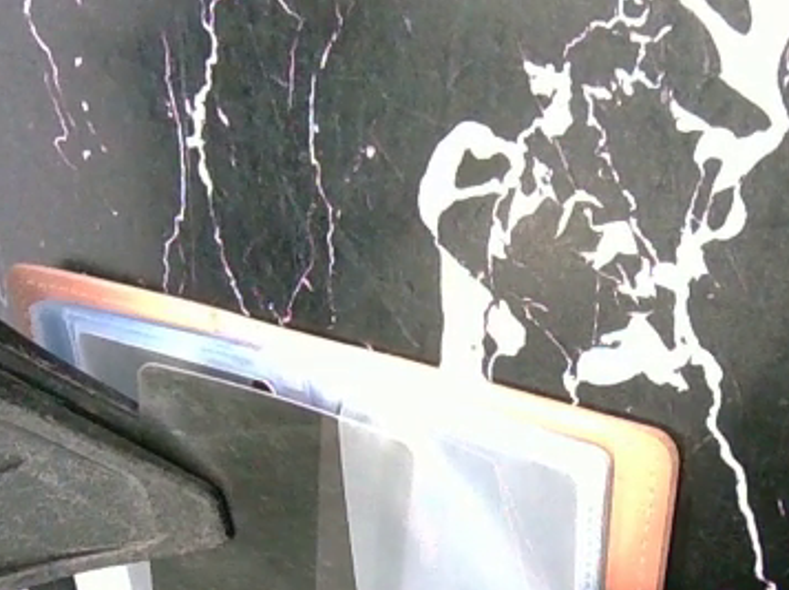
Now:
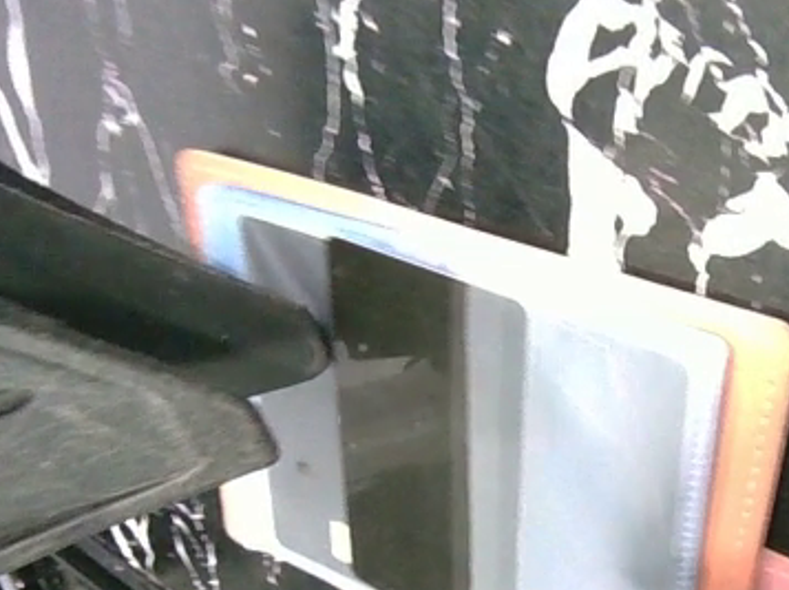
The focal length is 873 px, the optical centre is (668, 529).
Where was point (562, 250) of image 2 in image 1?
[433, 363]
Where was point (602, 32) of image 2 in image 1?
[469, 157]
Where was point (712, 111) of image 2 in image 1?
[585, 250]
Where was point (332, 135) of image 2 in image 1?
[182, 223]
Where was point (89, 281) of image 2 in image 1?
out of view
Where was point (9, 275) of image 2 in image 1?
out of view
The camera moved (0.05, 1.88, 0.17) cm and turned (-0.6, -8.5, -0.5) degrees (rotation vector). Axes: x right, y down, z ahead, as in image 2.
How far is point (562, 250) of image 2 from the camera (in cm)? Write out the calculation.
Same point in image 1: (433, 363)
Lens distortion: small
Without the rotation = (433, 363) rotated by (0.6, 8.5, 0.5) degrees = (569, 357)
Parallax in y = 357 - 250 = 107 px
Pixels from centre = 357 - 529 = -172 px
Depth = (focal length * move down - pixels from centre * move ahead) / parallax = (873 * 1.88 - (-172) * 0.17) / 107 = (1641.24 - (-29.24)) / 107 = 1670.48 / 107 = 15.6 cm
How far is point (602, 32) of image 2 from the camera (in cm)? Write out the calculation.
Same point in image 1: (469, 157)
Lens distortion: small
Without the rotation = (469, 157) rotated by (0.6, 8.5, 0.5) degrees = (604, 153)
Parallax in y = 153 - 32 = 121 px
Pixels from centre = 153 - 529 = -376 px
Depth = (focal length * move down - pixels from centre * move ahead) / parallax = (873 * 1.88 - (-376) * 0.17) / 121 = (1641.24 - (-63.92)) / 121 = 1705.16 / 121 = 14.1 cm
